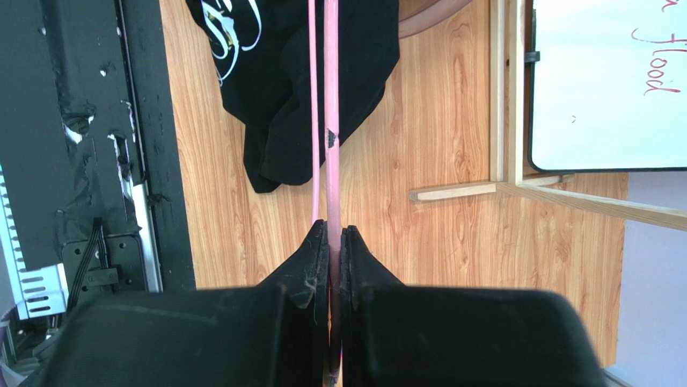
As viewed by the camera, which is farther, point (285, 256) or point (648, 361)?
point (648, 361)

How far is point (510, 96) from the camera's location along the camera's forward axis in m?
0.456

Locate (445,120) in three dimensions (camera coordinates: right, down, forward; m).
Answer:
(0.144, -0.098, 0.470)

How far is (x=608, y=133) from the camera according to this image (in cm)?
45.7

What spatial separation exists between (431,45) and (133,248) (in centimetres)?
43.2

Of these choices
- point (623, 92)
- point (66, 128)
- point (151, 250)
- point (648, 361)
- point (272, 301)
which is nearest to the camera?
point (272, 301)

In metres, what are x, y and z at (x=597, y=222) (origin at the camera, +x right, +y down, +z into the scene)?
(0.440, 0.051, 0.583)

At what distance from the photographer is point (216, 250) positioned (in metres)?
0.402

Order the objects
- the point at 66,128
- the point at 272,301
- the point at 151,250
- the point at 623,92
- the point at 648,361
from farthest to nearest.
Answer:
the point at 648,361
the point at 623,92
the point at 151,250
the point at 66,128
the point at 272,301

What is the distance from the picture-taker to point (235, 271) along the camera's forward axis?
0.412m

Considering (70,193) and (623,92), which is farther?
(623,92)

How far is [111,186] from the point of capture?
1.180 feet

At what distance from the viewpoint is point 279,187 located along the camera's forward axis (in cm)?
41.5

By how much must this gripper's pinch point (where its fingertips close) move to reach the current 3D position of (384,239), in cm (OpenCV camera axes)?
(6.1, 4.7, 31.6)

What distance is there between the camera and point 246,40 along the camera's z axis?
26.1 centimetres

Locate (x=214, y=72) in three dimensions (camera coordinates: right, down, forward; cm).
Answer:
(-13.6, -13.1, 37.8)

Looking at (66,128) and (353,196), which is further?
(353,196)

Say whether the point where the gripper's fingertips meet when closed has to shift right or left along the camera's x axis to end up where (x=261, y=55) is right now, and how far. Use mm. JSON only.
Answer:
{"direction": "left", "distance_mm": 60}

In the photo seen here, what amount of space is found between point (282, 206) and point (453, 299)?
15.48 inches

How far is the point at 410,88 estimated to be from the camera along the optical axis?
0.449 meters

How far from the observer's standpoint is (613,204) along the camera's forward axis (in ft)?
1.085

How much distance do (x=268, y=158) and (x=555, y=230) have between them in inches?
19.12

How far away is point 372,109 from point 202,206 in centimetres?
21.8

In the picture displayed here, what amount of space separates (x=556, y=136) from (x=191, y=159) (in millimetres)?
476

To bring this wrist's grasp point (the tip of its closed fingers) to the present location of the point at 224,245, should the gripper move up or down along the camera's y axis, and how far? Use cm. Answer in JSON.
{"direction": "down", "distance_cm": 4.5}

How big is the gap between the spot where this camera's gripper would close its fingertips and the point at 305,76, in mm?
143
